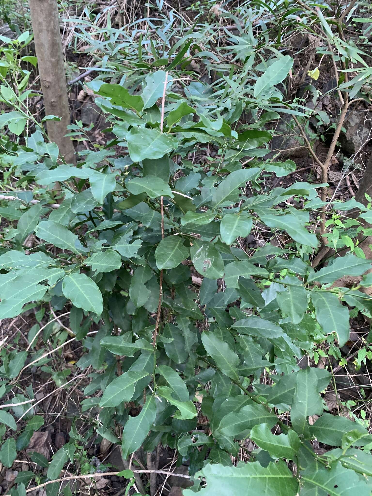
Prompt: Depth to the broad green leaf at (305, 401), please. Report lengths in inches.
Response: Approx. 22.5 in

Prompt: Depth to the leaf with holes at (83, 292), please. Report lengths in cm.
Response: Approx. 58.6 cm

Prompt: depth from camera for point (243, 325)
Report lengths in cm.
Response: Approx. 77.9 cm

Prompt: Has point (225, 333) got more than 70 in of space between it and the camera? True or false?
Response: False

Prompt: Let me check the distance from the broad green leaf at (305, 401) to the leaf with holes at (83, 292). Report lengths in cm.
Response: Approx. 38.6 cm

